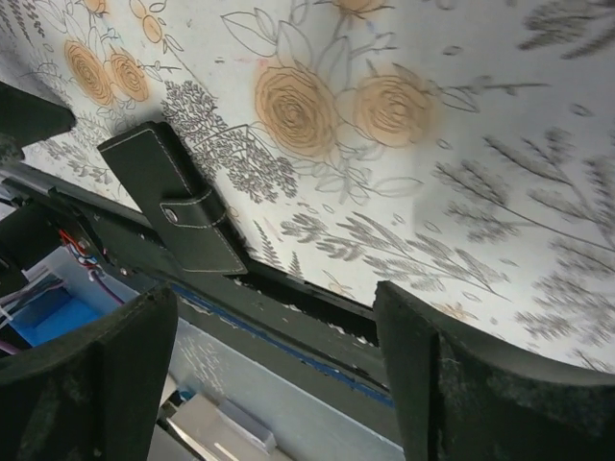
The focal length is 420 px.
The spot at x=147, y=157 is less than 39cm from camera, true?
Yes.
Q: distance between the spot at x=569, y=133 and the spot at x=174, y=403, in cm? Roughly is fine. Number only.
83
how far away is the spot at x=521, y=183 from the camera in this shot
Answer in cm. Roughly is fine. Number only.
13
